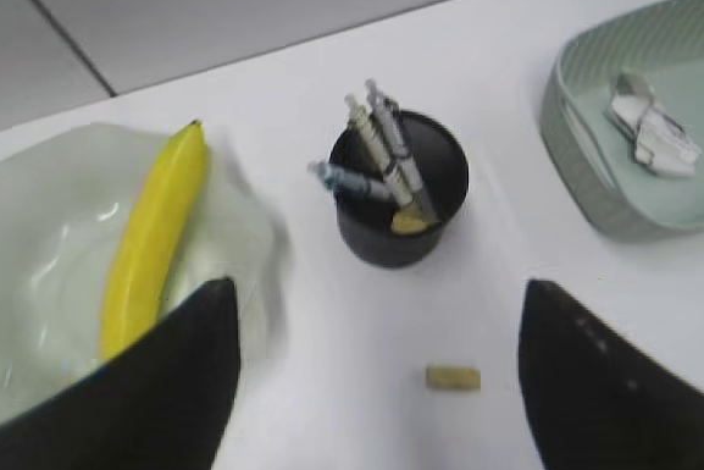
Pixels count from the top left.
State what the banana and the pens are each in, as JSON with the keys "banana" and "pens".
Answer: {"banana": "pale translucent bowl", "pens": "black cup"}
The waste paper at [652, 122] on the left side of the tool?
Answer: No
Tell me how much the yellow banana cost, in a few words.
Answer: Can't tell from the photo.
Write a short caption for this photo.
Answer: Gripper above a tabletop with assorted items
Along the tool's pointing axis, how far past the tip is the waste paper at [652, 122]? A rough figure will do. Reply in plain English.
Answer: Still 13 in.
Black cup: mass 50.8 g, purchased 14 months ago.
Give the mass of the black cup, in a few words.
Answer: 50.8 g
